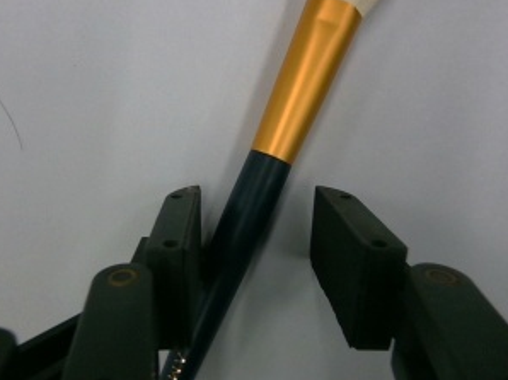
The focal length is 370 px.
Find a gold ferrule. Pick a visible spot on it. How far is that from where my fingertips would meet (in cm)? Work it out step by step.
Where the fingertips would meet: pixel (260, 215), depth ≈ 11.4 cm
Gold ferrule: pixel (329, 21), depth ≈ 9.0 cm
Forward = object depth - fingertip depth = 9.0 - 11.4 = -2.4 cm
Right of the fingertips ≈ 1.5 cm
Down from the fingertips ≈ -4.9 cm
Straight-line distance = √(forward² + right² + down²) = √((-2.4)² + 1.5² + (-4.9)²) = 5.7 cm
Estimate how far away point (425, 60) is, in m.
0.111
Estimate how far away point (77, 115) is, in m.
0.112
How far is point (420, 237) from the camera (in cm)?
11.2
